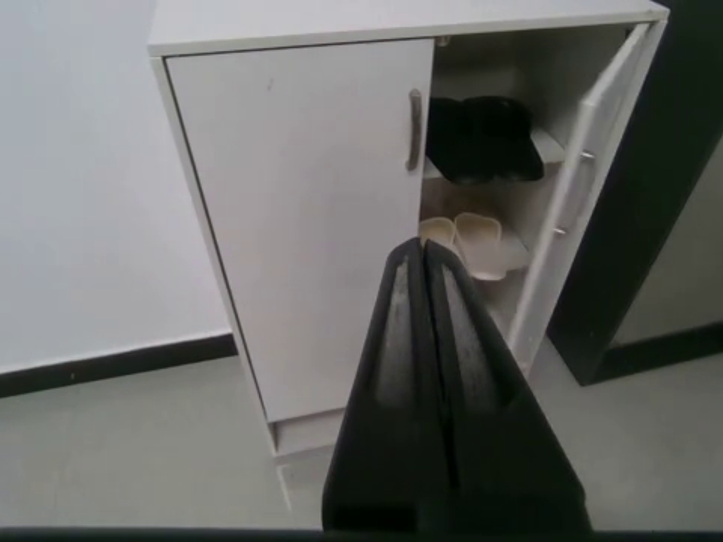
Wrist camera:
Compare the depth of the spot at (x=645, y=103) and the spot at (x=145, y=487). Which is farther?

the spot at (x=145, y=487)

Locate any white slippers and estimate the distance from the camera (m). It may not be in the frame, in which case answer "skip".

(x=472, y=241), 0.95 meters

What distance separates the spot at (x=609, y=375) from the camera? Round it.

approx. 1.17 meters

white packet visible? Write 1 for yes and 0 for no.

0

